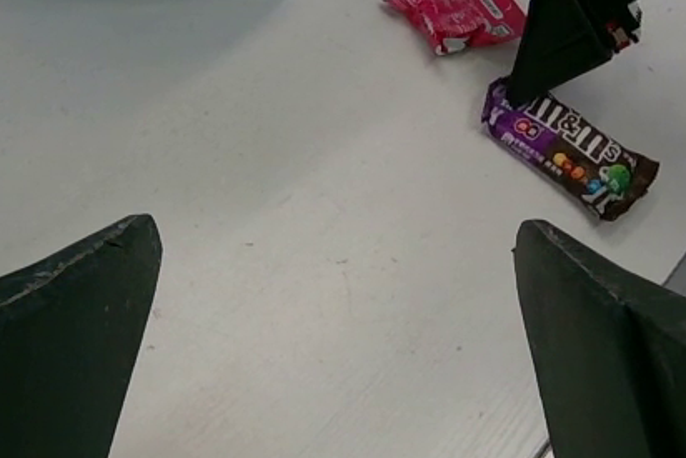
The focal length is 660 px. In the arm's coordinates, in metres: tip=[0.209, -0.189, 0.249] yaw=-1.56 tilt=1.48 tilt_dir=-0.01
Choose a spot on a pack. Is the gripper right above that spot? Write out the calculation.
Pack: at (578, 145)
Where the gripper would land: (262, 439)
Offset right in the picture: about 0.198 m
Offset up in the picture: about 0.192 m
Picture right, in the arm's axes = (cos(yaw), sin(yaw)) = (cos(-1.56), sin(-1.56)) = (0.011, -1.000)
Picture up, in the arm's axes = (-sin(yaw), cos(yaw)) = (1.000, 0.011)
Move = offset right * picture right + offset up * picture up = 0.198 * (0.011, -1.000) + 0.192 * (1.000, 0.011) = (0.194, -0.196) m
Target = tip + move = (0.209, -0.189) + (0.194, -0.196) = (0.403, -0.385) m
Distance to move = sqrt(0.194^2 + (-0.196)^2) = 0.276 m
Lined up (within 0.02 m)? 0.276 >= 0.02, so no
